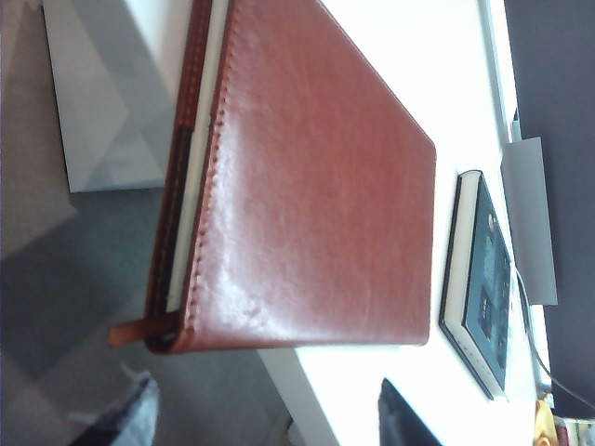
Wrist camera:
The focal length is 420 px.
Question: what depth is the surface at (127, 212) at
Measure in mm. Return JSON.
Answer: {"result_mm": 922}

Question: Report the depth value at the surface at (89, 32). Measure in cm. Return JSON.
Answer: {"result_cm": 14.3}

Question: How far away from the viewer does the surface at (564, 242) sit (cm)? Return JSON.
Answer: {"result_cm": 81.5}

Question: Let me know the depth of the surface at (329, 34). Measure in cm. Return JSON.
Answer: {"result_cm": 18.9}

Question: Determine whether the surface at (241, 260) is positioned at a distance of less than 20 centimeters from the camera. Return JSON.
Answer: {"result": true}

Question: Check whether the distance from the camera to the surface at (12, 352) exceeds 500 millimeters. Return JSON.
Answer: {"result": true}

